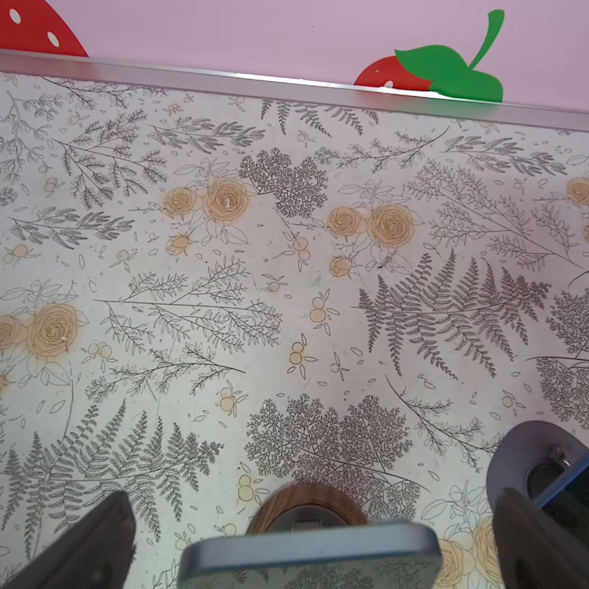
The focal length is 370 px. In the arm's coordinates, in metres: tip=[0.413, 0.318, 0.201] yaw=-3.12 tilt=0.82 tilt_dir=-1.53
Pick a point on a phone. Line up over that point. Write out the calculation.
Phone: pixel (340, 584)
Going straight down, the gripper lands at: (315, 470)
Gap right in the picture ≈ 0.008 m
Gap up in the picture ≈ -0.017 m
Picture right, in the arm's axes = (cos(yaw), sin(yaw)) = (cos(-3.12), sin(-3.12)) = (-1.000, -0.022)
Picture up, in the arm's axes = (-sin(yaw), cos(yaw)) = (0.022, -1.000)
Move = gap right × picture right + gap up × picture up = 0.008 × (-1.000, -0.022) + (-0.017) × (0.022, -1.000) = (-0.008, 0.017) m
New position = tip + move = (0.413, 0.318) + (-0.008, 0.017) = (0.405, 0.335) m
Length of the move = √((-0.008)² + 0.017²) = 0.019 m
Lined up already (within 0.02 m)? 0.019 < 0.02, so yes
